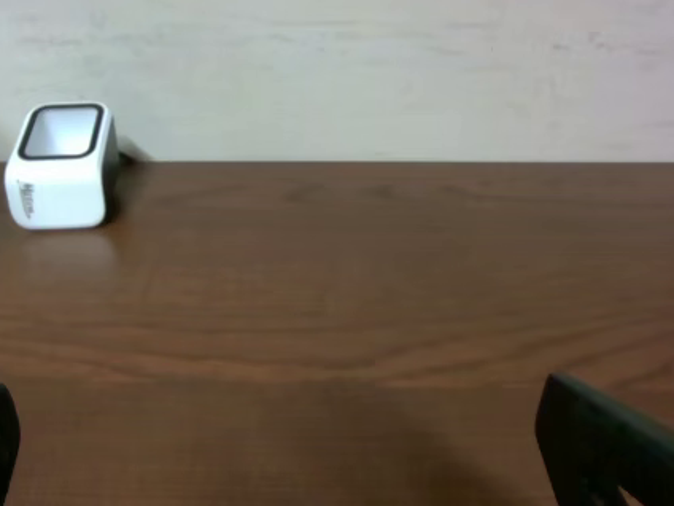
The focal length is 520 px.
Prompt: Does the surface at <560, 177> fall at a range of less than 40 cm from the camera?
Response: nope

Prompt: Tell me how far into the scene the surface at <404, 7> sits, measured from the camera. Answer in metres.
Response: 0.530 m

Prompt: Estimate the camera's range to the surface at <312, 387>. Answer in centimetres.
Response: 31.5 cm

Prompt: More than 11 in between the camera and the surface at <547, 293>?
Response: yep

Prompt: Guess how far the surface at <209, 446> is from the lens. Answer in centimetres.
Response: 27.3 cm

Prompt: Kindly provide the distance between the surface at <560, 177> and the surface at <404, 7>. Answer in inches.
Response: 9.7 in

